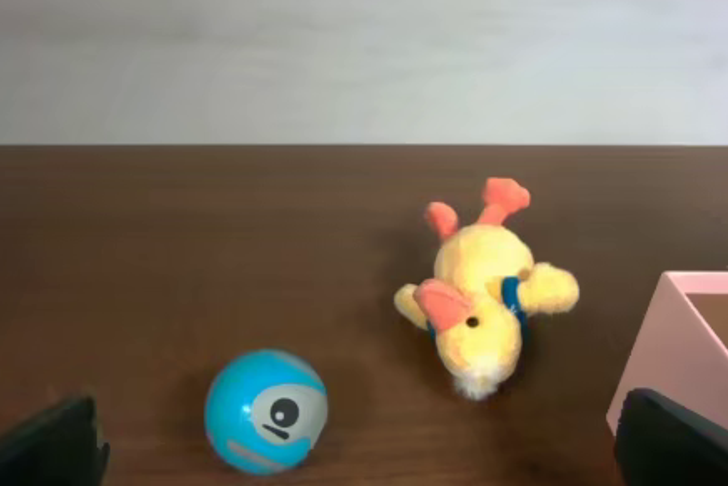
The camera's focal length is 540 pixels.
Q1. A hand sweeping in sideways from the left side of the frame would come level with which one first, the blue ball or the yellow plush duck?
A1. the blue ball

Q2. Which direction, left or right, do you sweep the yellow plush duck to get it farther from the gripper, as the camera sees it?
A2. right

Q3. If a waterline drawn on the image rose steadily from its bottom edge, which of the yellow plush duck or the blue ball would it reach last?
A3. the yellow plush duck

